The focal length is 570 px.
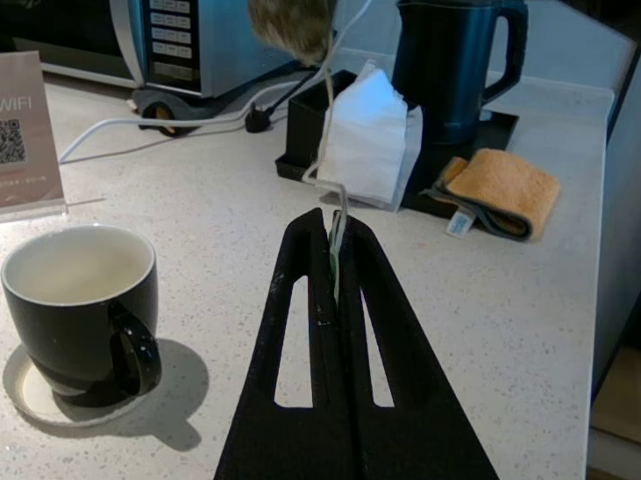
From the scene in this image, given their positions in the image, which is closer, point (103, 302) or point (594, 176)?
point (103, 302)

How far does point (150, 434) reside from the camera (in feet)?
1.137

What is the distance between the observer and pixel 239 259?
1.717ft

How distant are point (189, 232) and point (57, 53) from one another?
51.0 centimetres

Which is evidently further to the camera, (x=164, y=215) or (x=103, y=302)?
(x=164, y=215)

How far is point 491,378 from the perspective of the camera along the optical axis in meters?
0.421

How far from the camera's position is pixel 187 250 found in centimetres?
52.8

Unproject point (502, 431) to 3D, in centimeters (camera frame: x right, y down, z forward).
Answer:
(11.9, 12.6, 37.8)

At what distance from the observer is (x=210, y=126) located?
0.793m

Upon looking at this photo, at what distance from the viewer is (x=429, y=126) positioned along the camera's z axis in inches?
30.70

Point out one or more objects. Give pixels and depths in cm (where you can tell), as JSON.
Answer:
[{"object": "small round white saucer", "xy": [36, 389], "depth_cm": 36.5}, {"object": "black tray", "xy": [488, 136], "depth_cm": 80.5}, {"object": "orange cloth", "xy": [502, 192], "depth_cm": 61.7}, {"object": "small pale tag", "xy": [336, 264]}]

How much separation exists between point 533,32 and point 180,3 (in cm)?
55.5

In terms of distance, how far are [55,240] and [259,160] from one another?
0.371 metres

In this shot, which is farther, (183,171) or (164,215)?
(183,171)

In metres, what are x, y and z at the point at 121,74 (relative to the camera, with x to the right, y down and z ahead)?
(-0.296, -0.247, 0.835)

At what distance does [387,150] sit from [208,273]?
0.783 feet

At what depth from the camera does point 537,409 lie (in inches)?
15.67

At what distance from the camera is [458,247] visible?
0.573 meters
